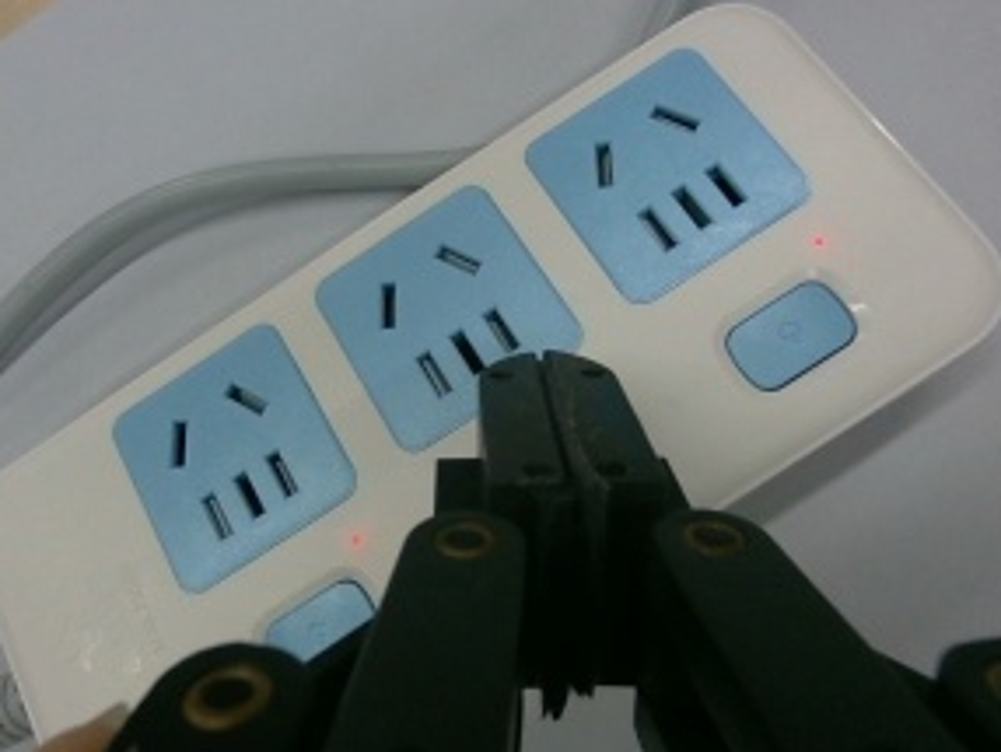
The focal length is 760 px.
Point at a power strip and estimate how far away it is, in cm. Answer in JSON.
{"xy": [698, 232], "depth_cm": 11.9}
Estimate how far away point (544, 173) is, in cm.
12.6
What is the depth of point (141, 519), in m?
0.125
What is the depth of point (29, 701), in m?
0.122
